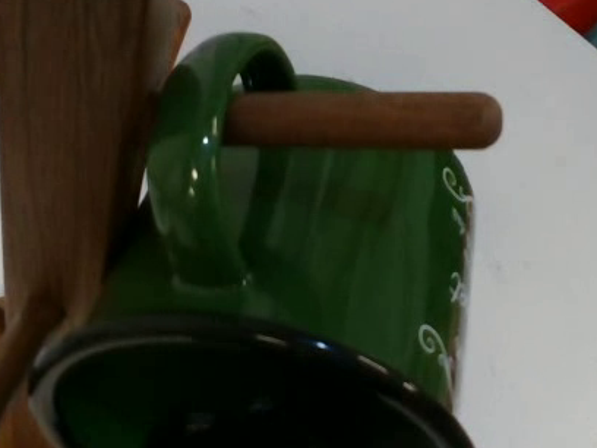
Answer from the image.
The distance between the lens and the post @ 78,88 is 14.2 centimeters.
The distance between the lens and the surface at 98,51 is 13.3 centimeters.
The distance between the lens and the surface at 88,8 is 12.6 centimeters.
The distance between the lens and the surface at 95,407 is 17.8 centimeters.
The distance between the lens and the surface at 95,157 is 15.7 centimeters.
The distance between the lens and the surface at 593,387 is 47.3 centimeters.
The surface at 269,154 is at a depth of 18.1 centimeters.
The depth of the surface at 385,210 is 17.9 centimeters.
